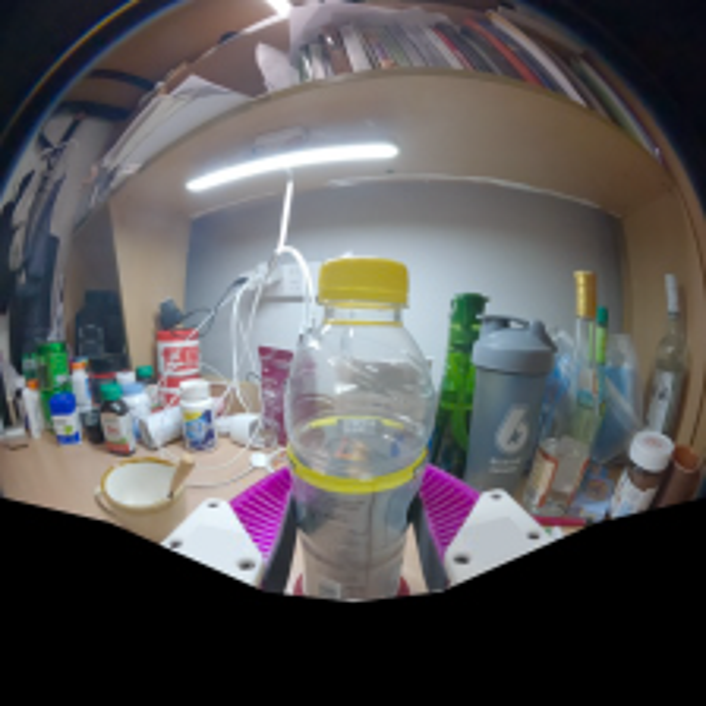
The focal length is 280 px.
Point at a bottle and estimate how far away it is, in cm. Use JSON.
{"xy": [357, 427], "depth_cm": 8.2}
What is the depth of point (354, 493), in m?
0.085
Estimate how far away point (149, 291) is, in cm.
46.7
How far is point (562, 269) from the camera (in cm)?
46.0
